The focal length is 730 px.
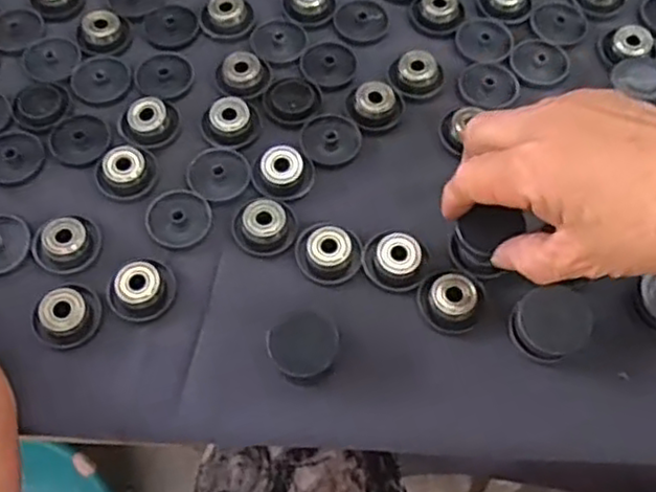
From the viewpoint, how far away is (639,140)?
0.28 m

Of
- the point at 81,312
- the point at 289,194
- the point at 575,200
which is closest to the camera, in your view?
the point at 575,200

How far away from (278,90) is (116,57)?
0.328 feet

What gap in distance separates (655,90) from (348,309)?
0.21 meters

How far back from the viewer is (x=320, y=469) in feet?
1.26

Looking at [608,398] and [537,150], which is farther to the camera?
[608,398]

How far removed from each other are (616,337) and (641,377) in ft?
0.08

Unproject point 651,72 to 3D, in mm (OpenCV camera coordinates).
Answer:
(179, -96, 413)

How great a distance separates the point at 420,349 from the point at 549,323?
0.207 ft

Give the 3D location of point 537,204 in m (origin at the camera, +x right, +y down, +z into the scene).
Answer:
(0.082, -0.016, 0.290)

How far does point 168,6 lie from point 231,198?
0.15m

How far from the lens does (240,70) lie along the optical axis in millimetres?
420

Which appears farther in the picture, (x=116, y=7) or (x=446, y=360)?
(x=116, y=7)

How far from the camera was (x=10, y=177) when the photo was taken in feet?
1.27

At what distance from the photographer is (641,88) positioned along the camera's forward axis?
1.336 feet

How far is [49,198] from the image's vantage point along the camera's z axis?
1.258 feet

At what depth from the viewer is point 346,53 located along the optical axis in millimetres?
437

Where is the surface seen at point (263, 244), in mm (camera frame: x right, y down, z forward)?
(-34, -1, 376)

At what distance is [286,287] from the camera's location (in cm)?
37.2

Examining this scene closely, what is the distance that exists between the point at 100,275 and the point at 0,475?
0.344 feet

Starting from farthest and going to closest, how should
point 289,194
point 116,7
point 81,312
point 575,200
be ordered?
1. point 116,7
2. point 289,194
3. point 81,312
4. point 575,200

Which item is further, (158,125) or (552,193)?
(158,125)

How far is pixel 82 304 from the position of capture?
0.35m
